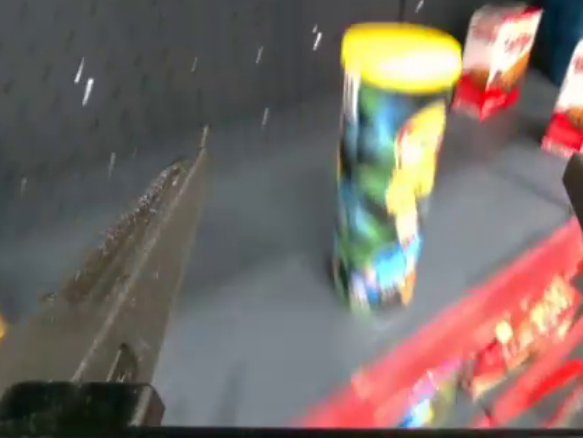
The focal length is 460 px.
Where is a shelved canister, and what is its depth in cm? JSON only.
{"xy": [401, 62], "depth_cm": 22.3}
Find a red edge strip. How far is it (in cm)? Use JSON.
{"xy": [368, 405], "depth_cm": 30.7}
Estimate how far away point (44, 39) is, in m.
0.314
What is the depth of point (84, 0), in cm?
31.8
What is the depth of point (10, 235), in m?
0.365
